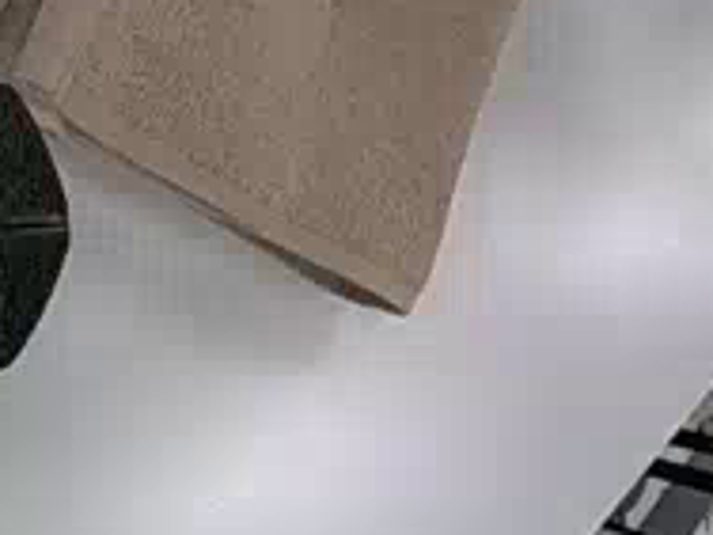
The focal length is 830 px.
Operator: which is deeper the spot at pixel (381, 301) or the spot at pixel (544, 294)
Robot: The spot at pixel (544, 294).
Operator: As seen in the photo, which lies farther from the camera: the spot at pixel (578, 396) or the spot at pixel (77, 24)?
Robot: The spot at pixel (578, 396).
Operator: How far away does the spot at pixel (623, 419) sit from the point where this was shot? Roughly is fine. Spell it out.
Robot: Sixty-one centimetres.
